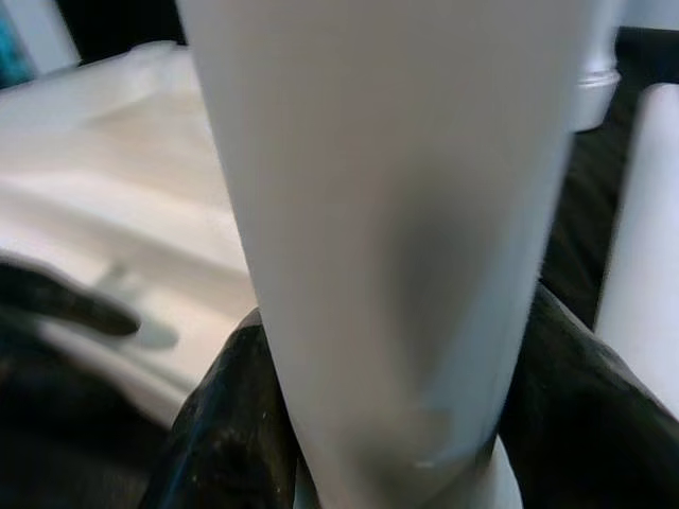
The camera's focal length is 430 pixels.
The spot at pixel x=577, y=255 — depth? 8.3 inches.
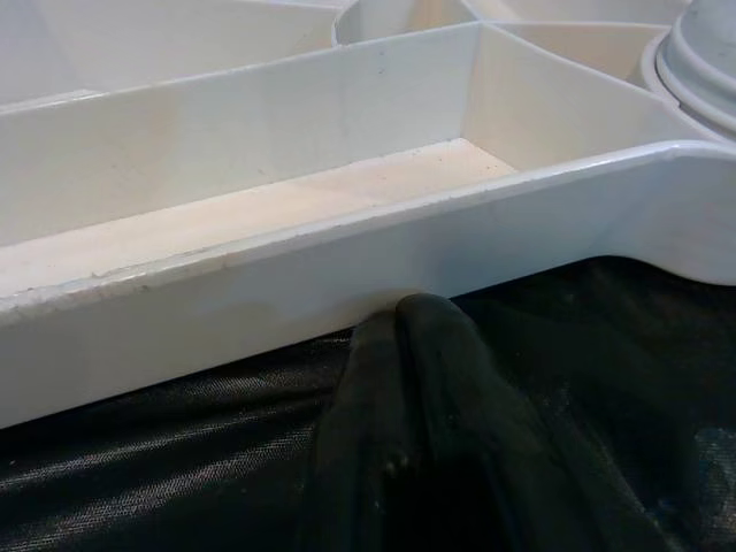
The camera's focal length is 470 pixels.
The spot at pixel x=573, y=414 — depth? 3.4 inches.
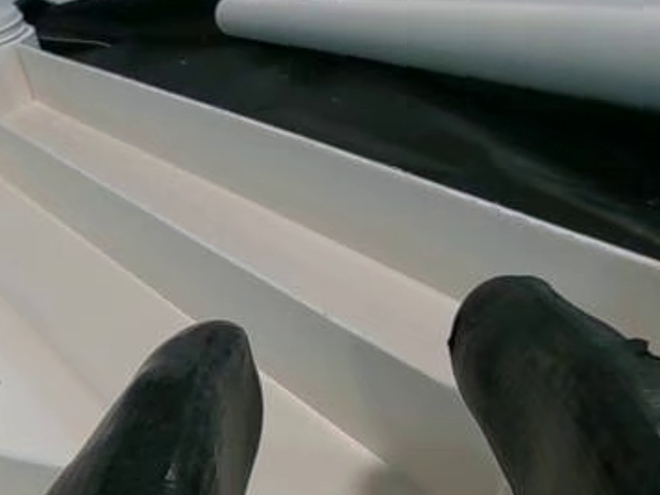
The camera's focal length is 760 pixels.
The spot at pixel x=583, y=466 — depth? 2.7 inches.
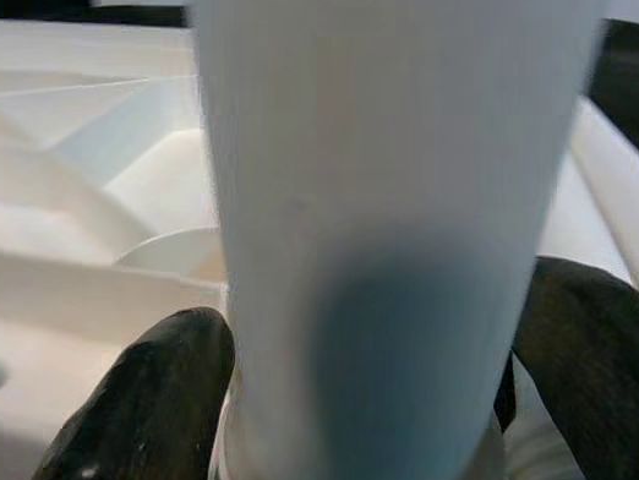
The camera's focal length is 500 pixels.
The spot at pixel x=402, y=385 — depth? 2.4 inches.
